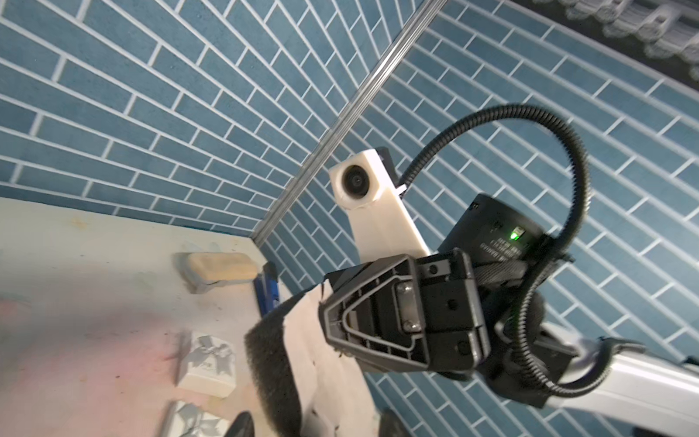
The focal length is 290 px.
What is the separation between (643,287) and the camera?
592 millimetres

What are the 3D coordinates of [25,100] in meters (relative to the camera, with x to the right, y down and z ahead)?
(-0.436, -0.150, 0.362)

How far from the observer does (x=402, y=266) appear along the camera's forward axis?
16.6 cm

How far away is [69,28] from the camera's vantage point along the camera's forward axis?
358 mm

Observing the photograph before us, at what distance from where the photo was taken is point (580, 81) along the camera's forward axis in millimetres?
677

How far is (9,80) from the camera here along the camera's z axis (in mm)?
340

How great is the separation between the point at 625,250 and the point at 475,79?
0.445 meters

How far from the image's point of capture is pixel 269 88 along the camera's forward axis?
643mm

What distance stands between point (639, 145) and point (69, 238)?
3.252 ft

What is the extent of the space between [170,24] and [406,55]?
1.877ft

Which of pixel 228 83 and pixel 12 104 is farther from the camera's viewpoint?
pixel 228 83

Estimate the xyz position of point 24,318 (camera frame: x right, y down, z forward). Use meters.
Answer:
(-0.362, 0.103, 0.277)

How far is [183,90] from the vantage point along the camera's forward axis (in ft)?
1.682

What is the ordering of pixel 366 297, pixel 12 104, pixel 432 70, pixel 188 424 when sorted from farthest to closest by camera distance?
pixel 432 70 > pixel 12 104 > pixel 188 424 > pixel 366 297

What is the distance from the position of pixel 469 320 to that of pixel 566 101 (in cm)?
69.2

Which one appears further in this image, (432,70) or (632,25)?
(432,70)

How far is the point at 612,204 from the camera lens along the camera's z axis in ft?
2.054

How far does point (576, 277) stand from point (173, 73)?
82.3 cm

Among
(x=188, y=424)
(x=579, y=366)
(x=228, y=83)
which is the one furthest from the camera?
(x=228, y=83)

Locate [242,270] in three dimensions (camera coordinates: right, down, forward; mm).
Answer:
(-241, 111, 622)

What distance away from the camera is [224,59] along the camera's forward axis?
21.12 inches

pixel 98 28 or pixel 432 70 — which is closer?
pixel 98 28

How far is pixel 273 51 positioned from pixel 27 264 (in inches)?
20.31
